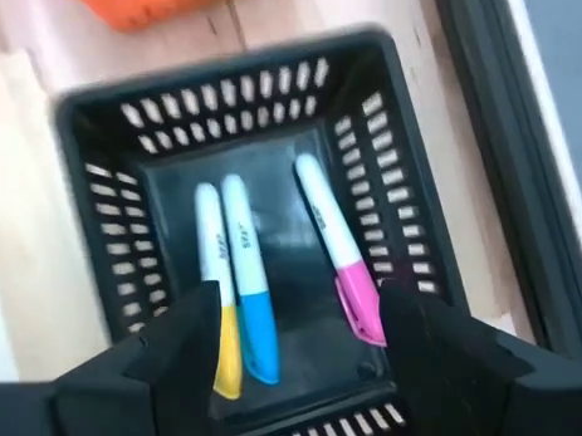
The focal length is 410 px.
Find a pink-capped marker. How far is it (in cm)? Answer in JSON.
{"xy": [358, 297], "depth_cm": 16.9}
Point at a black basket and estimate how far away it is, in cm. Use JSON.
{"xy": [166, 131], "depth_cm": 15.6}
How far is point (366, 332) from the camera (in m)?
0.17
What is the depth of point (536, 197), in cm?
17.5
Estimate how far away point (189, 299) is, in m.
0.09
